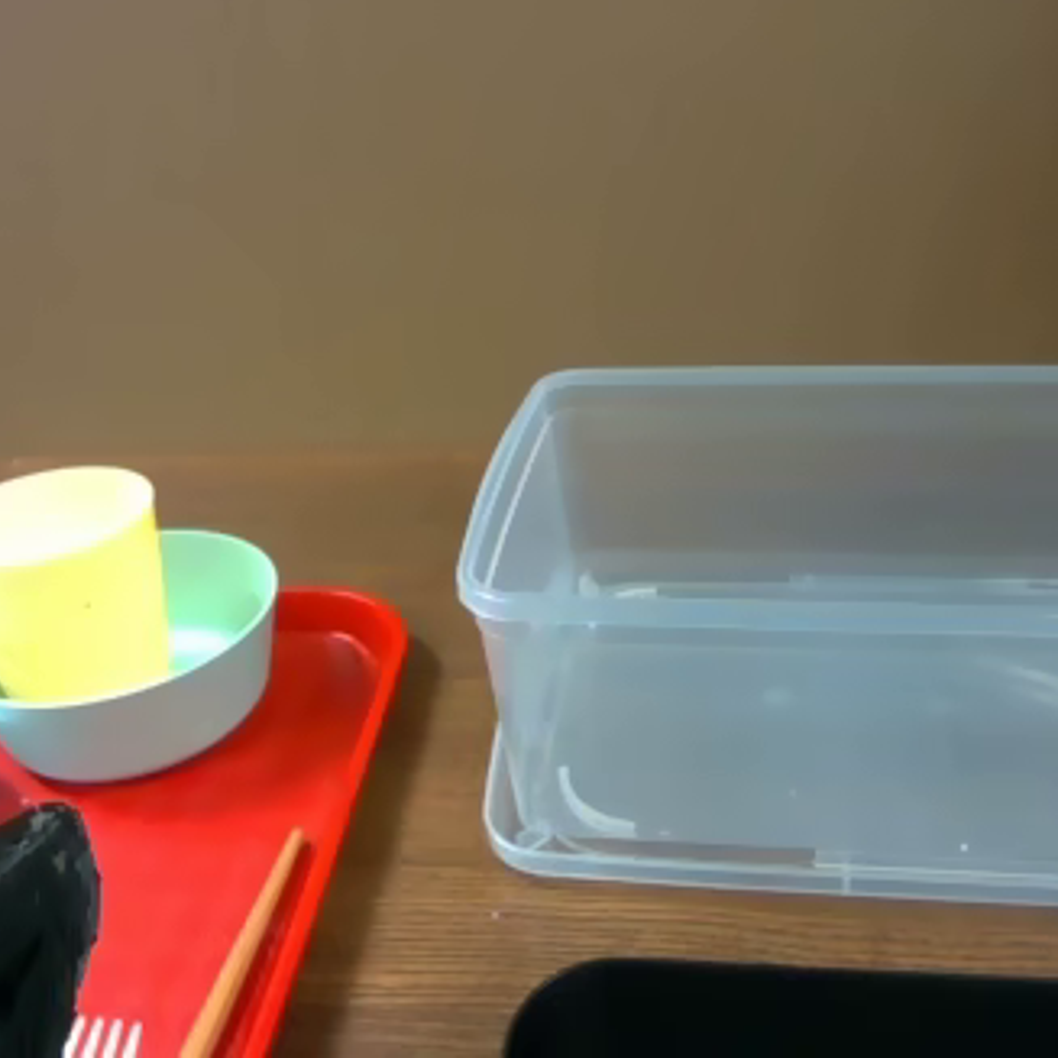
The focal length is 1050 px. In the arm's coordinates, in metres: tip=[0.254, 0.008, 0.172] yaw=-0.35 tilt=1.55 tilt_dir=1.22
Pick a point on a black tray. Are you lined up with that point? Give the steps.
Black tray: pixel (619, 1007)
Where the gripper would land if it went straight down: below the image
Error right in the image ≈ -0.002 m
Error up in the image ≈ 0.101 m
Image right, in the arm's axes = (cos(yaw), sin(yaw)) = (cos(-0.35), sin(-0.35)) = (0.939, -0.343)
Image up, in the arm's axes = (-sin(yaw), cos(yaw)) = (0.343, 0.939)
Move = error right × image right + error up × image up = -0.002 × (0.939, -0.343) + 0.101 × (0.343, 0.939) = (0.033, 0.096) m
New position = tip + move = (0.254, 0.008) + (0.033, 0.096) = (0.287, 0.104) m
Length of the move = √(0.033² + 0.096²) = 0.102 m
Lined up (within 0.02 m)? 0.102 ≥ 0.02, so no
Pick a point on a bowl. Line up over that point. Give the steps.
Bowl: pixel (131, 732)
Where the gripper would land if it went straight down: below the image
Error right in the image ≈ -0.168 m
Error up in the image ≈ 0.212 m
Image right, in the arm's axes = (cos(yaw), sin(yaw)) = (cos(-0.35), sin(-0.35)) = (0.939, -0.343)
Image up, in the arm's axes = (-sin(yaw), cos(yaw)) = (0.343, 0.939)
Move = error right × image right + error up × image up = -0.168 × (0.939, -0.343) + 0.212 × (0.343, 0.939) = (-0.085, 0.257) m
New position = tip + move = (0.254, 0.008) + (-0.085, 0.257) = (0.169, 0.265) m
Length of the move = √((-0.085)² + 0.257²) = 0.271 m
Lined up to begin with (within 0.02 m)? 0.271 ≥ 0.02, so no
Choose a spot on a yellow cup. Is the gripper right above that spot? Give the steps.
Yellow cup: pixel (43, 551)
Where the gripper would land if it went straight down: below the image
Error right in the image ≈ -0.203 m
Error up in the image ≈ 0.249 m
Image right, in the arm's axes = (cos(yaw), sin(yaw)) = (cos(-0.35), sin(-0.35)) = (0.939, -0.343)
Image up, in the arm's axes = (-sin(yaw), cos(yaw)) = (0.343, 0.939)
Move = error right × image right + error up × image up = -0.203 × (0.939, -0.343) + 0.249 × (0.343, 0.939) = (-0.105, 0.303) m
New position = tip + move = (0.254, 0.008) + (-0.105, 0.303) = (0.149, 0.311) m
Length of the move = √((-0.105)² + 0.303²) = 0.321 m
Lined up (within 0.02 m)? 0.321 ≥ 0.02, so no
